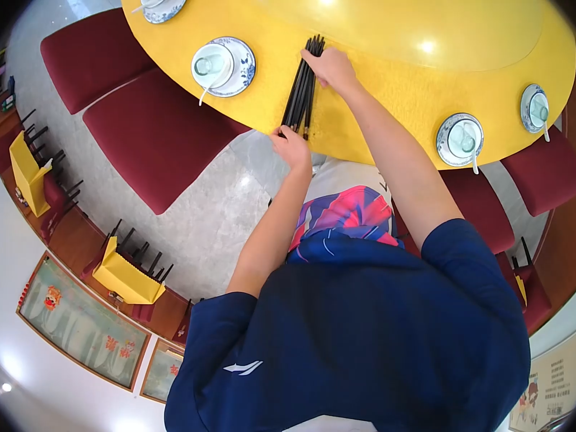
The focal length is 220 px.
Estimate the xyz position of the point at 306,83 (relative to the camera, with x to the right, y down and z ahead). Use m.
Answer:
(0.040, -0.301, 0.437)

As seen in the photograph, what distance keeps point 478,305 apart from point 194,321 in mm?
377

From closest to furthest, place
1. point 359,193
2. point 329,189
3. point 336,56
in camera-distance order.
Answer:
point 336,56
point 359,193
point 329,189

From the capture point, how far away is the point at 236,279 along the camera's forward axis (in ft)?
1.176

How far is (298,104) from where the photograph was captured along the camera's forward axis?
1.546ft

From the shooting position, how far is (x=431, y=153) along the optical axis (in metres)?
0.503

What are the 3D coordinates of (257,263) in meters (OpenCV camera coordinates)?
(-0.052, 0.081, 0.370)

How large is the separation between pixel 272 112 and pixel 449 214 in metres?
0.459

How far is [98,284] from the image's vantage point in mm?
2517

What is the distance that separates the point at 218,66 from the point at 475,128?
0.654m

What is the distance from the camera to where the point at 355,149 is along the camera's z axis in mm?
551

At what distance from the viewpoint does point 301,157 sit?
1.519 feet

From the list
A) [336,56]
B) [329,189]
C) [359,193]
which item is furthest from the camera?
[329,189]

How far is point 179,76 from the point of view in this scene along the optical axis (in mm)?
469

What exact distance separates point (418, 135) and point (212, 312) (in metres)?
0.606

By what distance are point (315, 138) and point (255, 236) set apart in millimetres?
313

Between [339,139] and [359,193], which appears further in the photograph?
[339,139]

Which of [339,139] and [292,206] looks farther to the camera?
[339,139]

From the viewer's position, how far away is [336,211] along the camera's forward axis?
1.515 ft

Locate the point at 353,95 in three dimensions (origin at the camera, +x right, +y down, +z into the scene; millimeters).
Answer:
(108, -202, 318)

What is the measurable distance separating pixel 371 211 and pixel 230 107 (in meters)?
0.436

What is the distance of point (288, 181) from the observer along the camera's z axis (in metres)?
0.448
